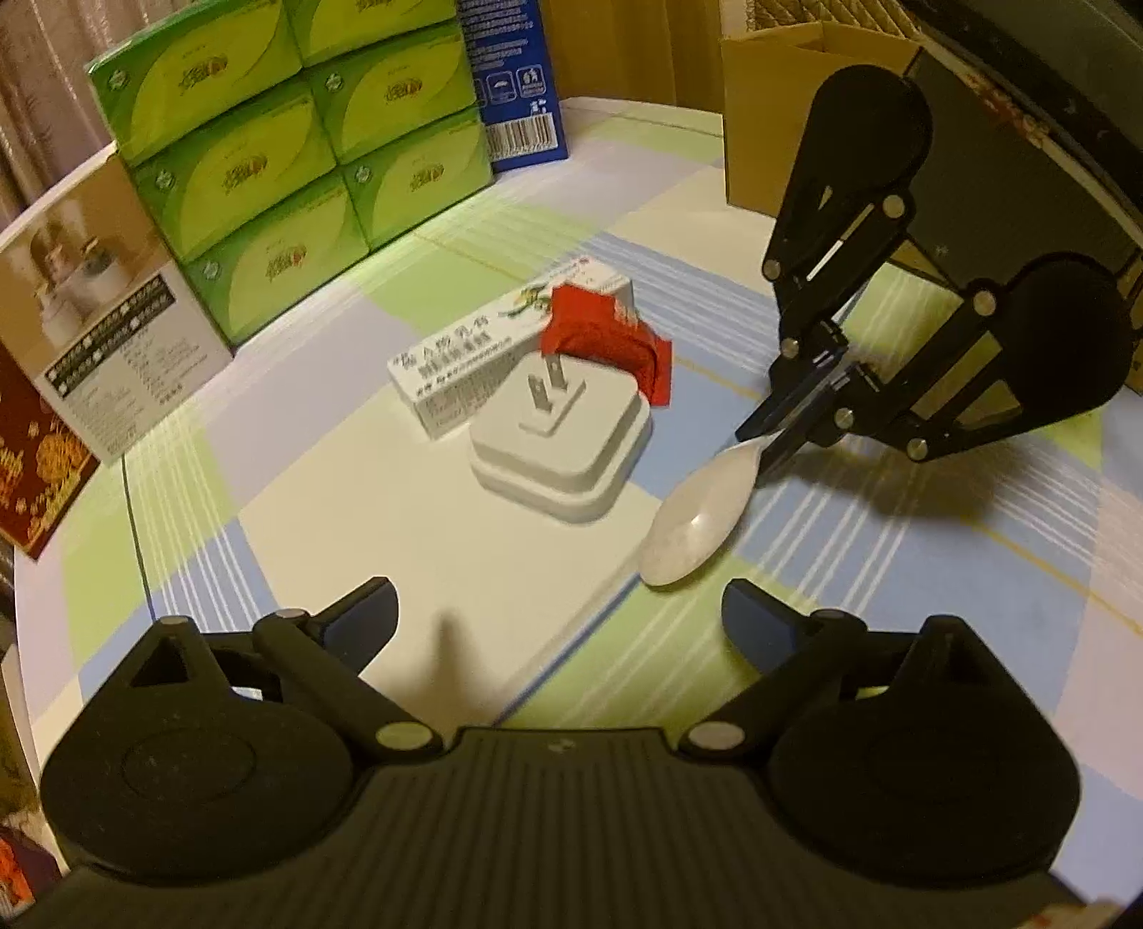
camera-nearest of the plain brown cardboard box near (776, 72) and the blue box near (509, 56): plain brown cardboard box
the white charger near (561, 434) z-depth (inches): 8
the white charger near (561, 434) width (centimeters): 6
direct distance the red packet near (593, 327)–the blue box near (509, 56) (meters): 0.31
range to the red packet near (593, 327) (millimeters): 224
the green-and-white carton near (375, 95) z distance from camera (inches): 12
